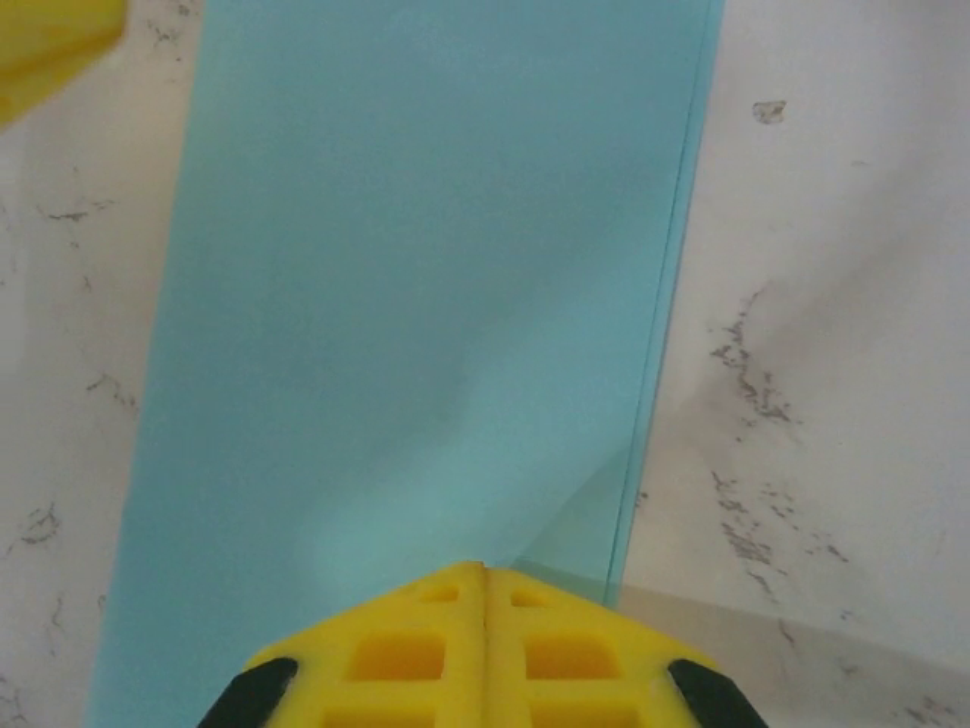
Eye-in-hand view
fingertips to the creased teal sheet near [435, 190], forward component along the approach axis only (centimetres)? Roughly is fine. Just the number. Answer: 2
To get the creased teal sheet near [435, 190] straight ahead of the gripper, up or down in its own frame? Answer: up
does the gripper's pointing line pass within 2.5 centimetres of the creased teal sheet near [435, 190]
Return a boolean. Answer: false
